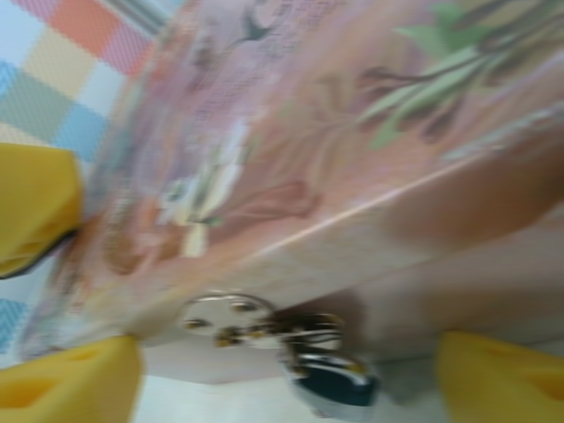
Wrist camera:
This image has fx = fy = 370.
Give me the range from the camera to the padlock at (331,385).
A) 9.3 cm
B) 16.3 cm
A

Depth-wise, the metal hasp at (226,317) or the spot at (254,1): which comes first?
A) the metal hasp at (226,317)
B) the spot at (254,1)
A

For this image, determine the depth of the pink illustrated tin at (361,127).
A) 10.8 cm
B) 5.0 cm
B

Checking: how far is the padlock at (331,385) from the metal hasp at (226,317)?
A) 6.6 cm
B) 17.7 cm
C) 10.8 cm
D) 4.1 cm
D

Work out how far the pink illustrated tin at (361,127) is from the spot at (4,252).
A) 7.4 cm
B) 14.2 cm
B

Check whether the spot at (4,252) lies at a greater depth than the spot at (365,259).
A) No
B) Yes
B

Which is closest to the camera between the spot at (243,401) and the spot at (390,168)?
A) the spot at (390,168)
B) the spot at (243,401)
A

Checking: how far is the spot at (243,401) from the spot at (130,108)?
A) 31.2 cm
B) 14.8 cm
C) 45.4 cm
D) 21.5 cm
B

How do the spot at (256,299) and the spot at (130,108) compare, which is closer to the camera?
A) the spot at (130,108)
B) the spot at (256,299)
B

